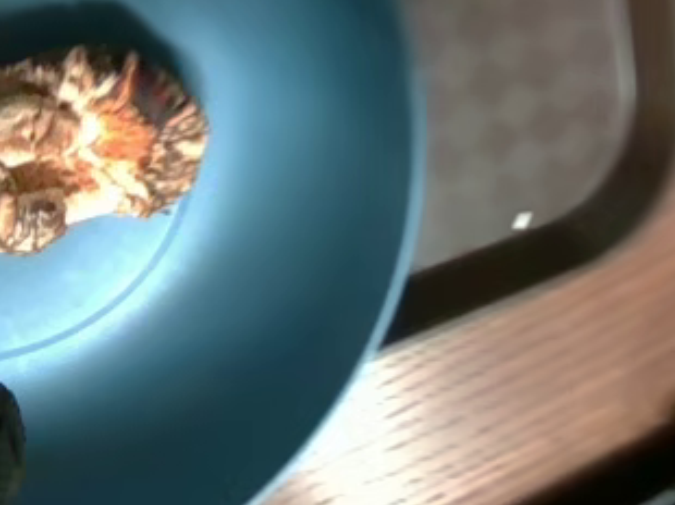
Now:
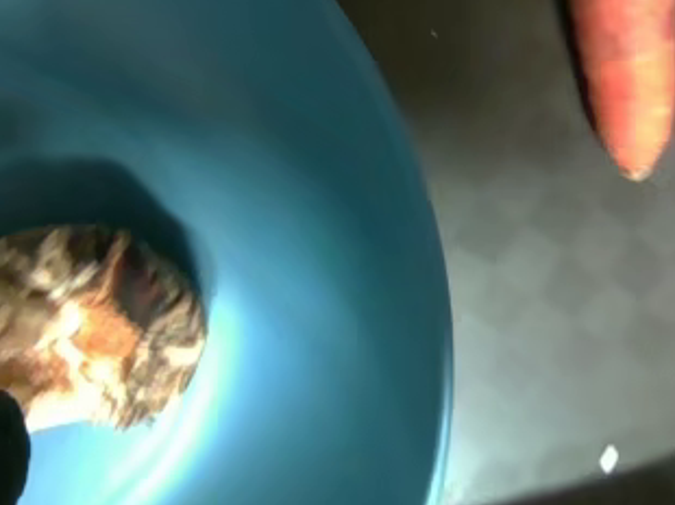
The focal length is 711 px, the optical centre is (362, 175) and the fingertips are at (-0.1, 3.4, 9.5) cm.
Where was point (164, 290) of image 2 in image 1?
[173, 95]
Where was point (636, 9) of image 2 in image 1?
out of view
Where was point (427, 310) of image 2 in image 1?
[396, 93]
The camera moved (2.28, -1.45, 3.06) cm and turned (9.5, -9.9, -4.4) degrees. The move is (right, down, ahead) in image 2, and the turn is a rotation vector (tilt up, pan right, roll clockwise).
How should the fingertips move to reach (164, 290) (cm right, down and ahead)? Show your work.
In image 1: (173, 95)
Lens distortion: small
Without the rotation = (173, 95) rotated by (-9.5, 9.9, 4.4) degrees = (303, 205)
Parallax in x = 303 − 164 = 139 px
Pixels from centre = 303 − 362 = -59 px
Depth = (focal length × move right − pixels from centre × move ahead) / parallax = (711 × 2.28 − (-59) × 3.06) / 139 = (1621.08 − (-180.54)) / 139 = 1801.62 / 139 = 13.0 cm
Right of the camera = (x − centre x) × depth / focal length = (164 − 362) × 13.0 / 711 = -3.6 cm
Down from the camera = (y − centre y) × depth / focal length = (290 − 175) × 13.0 / 711 = 2.1 cm
From the fingertips = (right, down, depth) − fingertips = (-3.6, 2.1, 13.0) − (-0.1, 3.4, 9.5) = (-3.5, -1.3, 3.5) cm
Would the fingertips close on that exact spot? no
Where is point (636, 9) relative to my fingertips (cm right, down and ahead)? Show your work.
In image 1: out of view, so can't triangulate
Depth ≈ 13.9 cm
Right of the camera = (x − centre x) × depth / focal length = (636 − 362) × 13.9 / 711 = 5.4 cm
Down from the camera = (y − centre y) × depth / focal length = (9 − 175) × 13.9 / 711 = -3.2 cm
From the fingertips = (right, down, depth) − fingertips = (5.4, -3.2, 13.9) − (-0.1, 3.4, 9.5) = (5.5, -6.6, 4.4) cm
Would the fingertips close on that exact spot? no
